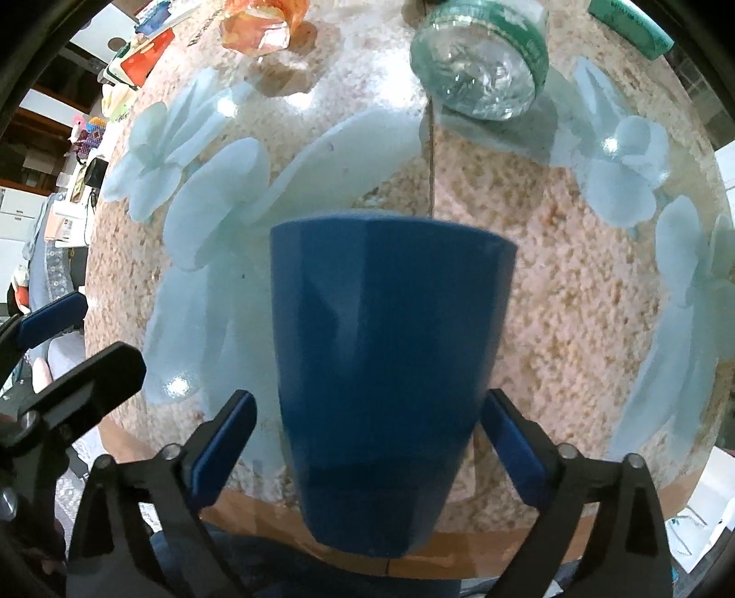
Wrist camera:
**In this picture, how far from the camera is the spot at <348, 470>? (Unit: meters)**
0.066 m

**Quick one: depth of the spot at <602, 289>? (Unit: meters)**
0.109 m

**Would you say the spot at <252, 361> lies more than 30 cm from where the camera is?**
no

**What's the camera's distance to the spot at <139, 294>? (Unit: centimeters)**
15.7 cm

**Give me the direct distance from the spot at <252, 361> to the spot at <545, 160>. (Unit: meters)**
0.190 m

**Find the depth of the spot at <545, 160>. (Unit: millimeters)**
112 mm

